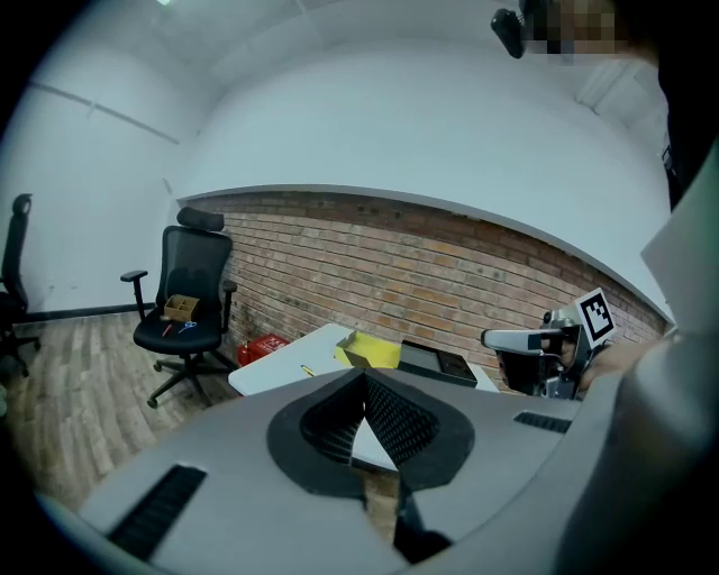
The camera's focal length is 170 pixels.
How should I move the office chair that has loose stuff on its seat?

Clear the seat first, then roll it slowly

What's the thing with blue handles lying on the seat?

Looks like a pair of scissors

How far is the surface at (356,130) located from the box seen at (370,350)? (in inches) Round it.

42 in

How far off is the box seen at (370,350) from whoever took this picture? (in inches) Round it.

26 in

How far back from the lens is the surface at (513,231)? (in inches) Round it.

25 in

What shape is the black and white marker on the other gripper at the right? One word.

Square

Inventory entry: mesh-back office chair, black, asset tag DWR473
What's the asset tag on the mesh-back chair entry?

The asset tag is DWR473.

